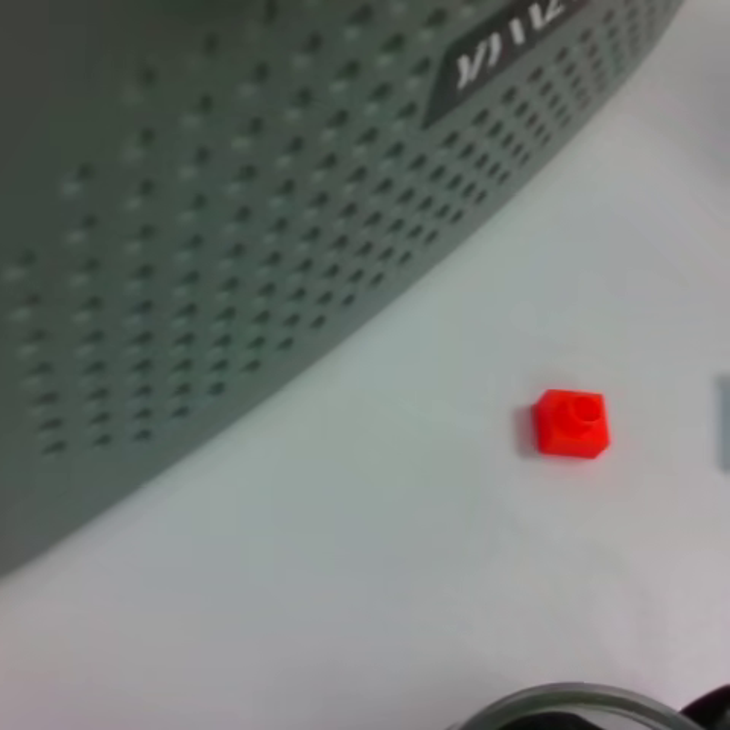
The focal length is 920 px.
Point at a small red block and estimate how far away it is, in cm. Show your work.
Position in the image: (569, 418)
Endpoints: (568, 455), (573, 391)
Size in pixels = √((573 - 568)² + (455 - 391)²) = 64 px
True size ≈ 1.7 cm
Depth = focal length · true size / size in pixels = 920 · 1.7 / 64 = 24.4 cm
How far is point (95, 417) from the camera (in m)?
0.178
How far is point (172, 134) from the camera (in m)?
0.128
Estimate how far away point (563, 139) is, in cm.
28.0
